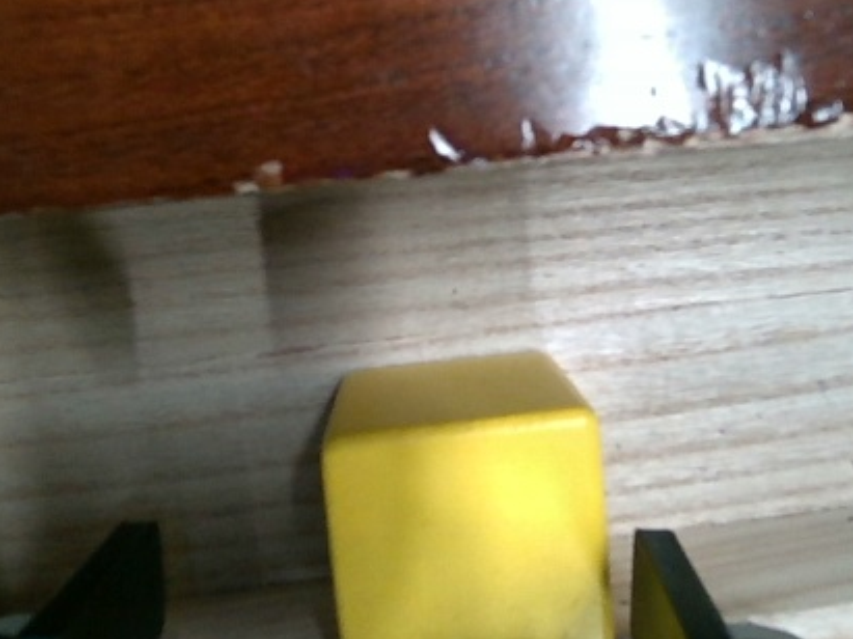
Input: Could you work out the full three-part move from my fingertips to the block?
A) 1 cm right; 2 cm down; 2 cm back
B) 1 cm right; 2 cm up; 2 cm back
Output: B
